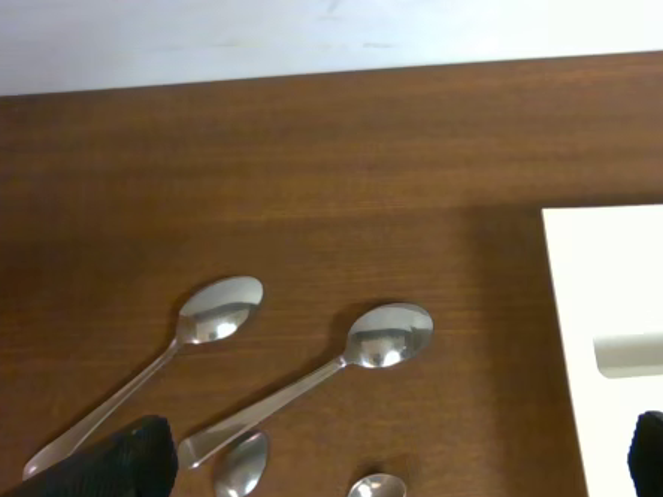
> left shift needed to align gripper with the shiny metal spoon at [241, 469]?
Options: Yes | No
Yes
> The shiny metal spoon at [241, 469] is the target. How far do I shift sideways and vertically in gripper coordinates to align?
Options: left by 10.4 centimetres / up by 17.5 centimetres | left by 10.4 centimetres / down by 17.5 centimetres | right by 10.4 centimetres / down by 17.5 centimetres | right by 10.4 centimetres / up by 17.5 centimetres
left by 10.4 centimetres / down by 17.5 centimetres
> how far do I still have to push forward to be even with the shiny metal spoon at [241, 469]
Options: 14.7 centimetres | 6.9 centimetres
14.7 centimetres
